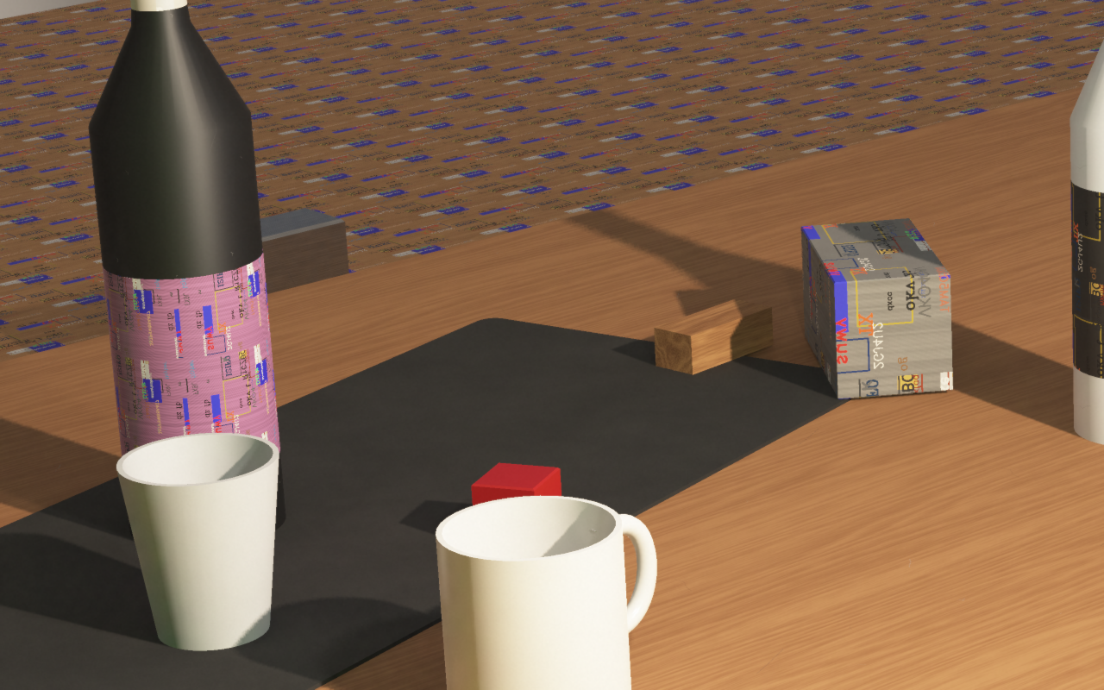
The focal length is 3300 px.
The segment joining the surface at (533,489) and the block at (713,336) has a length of 1.1 feet.
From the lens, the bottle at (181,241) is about 5.8 feet away.
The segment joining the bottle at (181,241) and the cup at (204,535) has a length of 0.6 feet.
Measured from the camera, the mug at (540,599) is 5.0 feet away.
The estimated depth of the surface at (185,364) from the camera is 5.8 feet.
